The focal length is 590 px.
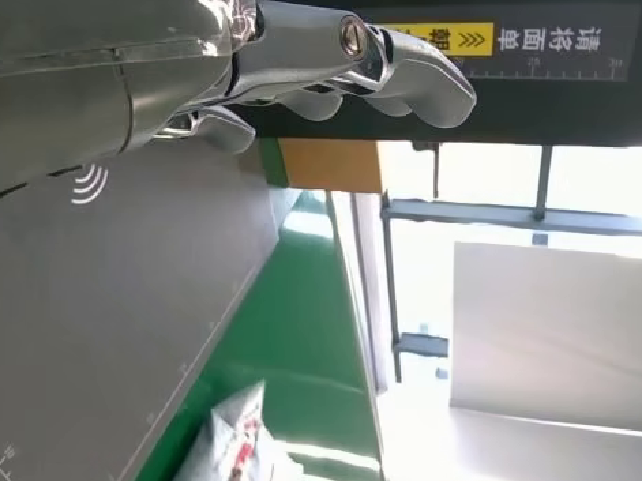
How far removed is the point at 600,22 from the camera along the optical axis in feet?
1.09

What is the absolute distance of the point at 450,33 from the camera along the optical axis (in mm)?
366

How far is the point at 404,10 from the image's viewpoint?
0.37 m

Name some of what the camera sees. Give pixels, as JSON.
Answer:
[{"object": "plate", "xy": [109, 324]}]

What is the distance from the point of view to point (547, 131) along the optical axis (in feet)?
1.23

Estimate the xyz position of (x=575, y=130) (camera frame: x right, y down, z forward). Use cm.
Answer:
(15.8, -6.8, 36.8)

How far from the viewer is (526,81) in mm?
364

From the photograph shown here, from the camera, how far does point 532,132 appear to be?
0.38m

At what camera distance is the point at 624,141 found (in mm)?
361

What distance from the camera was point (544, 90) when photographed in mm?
362
